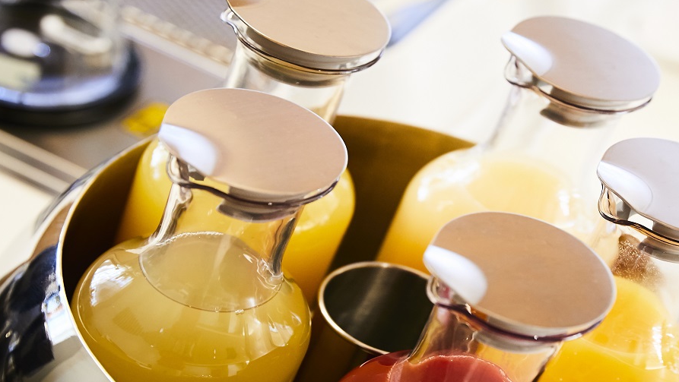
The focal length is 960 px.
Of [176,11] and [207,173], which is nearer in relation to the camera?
[207,173]

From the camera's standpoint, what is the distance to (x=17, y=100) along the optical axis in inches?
27.8

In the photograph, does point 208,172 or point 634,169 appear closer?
point 208,172

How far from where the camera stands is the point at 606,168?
281mm

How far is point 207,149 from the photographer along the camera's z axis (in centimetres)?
25

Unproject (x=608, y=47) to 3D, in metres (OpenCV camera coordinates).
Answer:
(0.10, -0.05, 0.33)

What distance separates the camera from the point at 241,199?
0.80 feet

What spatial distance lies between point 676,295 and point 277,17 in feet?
0.52

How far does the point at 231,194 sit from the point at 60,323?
72 mm

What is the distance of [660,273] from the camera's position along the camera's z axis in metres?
0.30

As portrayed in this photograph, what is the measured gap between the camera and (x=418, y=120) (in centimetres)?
75

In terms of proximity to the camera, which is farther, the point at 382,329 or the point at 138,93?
the point at 138,93

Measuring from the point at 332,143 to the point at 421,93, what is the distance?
0.53 metres

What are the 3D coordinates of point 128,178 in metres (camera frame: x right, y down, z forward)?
(-0.08, 0.00, 0.36)

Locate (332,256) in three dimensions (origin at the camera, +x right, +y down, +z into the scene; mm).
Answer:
(-2, 25, 374)

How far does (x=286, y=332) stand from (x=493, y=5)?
72 centimetres

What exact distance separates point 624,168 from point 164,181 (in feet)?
0.50

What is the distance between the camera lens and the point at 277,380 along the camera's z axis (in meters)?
0.29

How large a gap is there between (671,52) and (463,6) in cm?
24

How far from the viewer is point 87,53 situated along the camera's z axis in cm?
75

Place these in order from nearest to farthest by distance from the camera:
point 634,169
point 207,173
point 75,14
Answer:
point 207,173 → point 634,169 → point 75,14

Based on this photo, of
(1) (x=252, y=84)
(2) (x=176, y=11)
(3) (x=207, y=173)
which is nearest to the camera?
(3) (x=207, y=173)

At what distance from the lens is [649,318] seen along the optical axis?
1.00 feet
